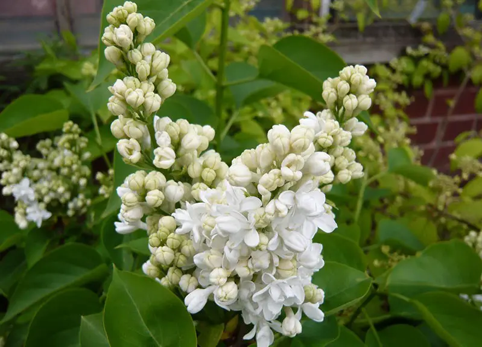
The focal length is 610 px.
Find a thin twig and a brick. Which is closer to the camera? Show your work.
Thin twig: at (447, 117), depth ≈ 238.2 cm
Brick: at (460, 105), depth ≈ 263.2 cm
Depths: 238.2 < 263.2
Closer: thin twig
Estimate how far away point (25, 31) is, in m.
1.943
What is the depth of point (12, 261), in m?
1.340
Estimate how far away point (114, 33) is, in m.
0.834
